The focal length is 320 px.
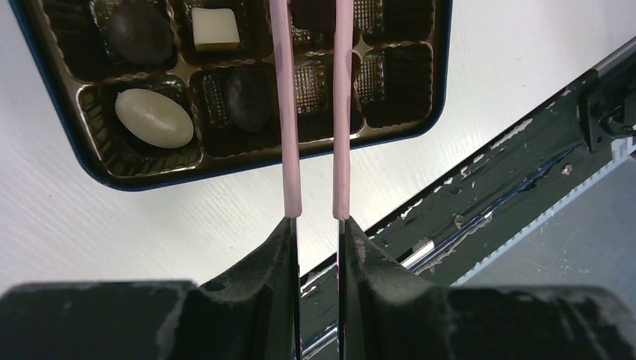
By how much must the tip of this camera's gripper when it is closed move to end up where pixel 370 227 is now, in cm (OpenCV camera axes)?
(4.2, 2.0, 12.4)

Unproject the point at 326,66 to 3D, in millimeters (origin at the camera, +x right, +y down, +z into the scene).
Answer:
(2, -69, 196)

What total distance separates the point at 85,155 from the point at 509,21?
0.940ft

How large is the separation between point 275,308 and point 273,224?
0.527ft

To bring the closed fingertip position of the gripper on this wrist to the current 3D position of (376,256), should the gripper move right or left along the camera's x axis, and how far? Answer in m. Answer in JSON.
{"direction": "right", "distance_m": 0.018}

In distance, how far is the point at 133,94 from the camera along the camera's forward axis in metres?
0.15

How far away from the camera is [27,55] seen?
15.9 cm

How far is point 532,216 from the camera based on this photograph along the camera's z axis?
33.4 cm

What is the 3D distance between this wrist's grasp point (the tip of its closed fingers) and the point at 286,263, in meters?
0.05

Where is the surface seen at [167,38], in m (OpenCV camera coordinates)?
(-0.073, -0.067, 0.151)

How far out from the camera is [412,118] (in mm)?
185

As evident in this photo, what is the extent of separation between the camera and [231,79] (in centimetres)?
16.8

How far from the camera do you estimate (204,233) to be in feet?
0.74

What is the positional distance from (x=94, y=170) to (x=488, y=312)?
15.3 centimetres

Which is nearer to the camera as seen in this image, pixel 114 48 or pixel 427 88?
pixel 114 48

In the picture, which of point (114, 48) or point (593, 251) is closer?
point (114, 48)

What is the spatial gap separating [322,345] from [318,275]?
7.9 centimetres

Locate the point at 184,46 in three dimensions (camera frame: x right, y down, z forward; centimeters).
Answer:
(-6.6, -6.4, 15.3)

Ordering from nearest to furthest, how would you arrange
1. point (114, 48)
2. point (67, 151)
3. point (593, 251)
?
1. point (114, 48)
2. point (67, 151)
3. point (593, 251)

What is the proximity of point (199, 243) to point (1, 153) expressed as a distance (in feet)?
0.38

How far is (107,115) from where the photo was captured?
0.468 ft

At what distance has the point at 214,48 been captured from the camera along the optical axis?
0.15 metres

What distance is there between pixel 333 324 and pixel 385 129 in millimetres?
201

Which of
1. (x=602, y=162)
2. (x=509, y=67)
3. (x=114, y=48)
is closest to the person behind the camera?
(x=114, y=48)

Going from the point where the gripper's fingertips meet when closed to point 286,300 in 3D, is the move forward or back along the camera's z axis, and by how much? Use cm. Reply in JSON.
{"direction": "back", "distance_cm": 4.6}

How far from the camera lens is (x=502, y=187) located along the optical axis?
1.005 ft

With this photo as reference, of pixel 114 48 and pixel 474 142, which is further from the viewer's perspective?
pixel 474 142
